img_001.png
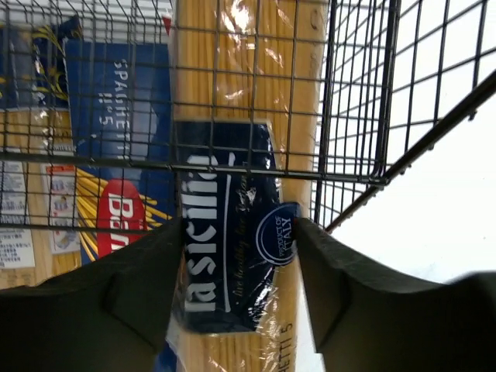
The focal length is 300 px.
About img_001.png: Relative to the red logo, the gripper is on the right.
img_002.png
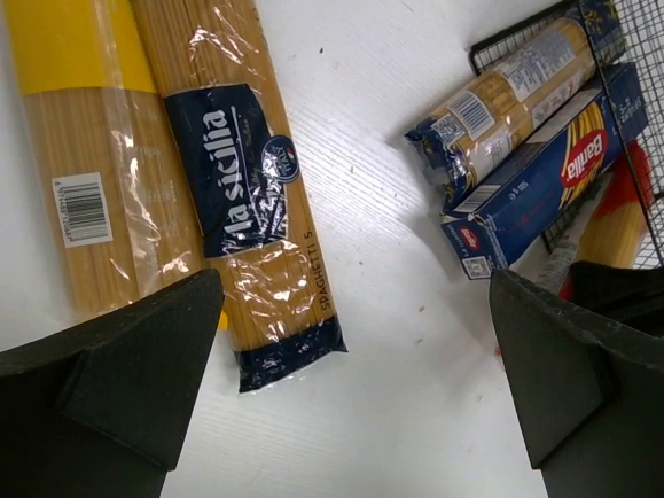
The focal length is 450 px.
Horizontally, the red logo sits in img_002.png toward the right.
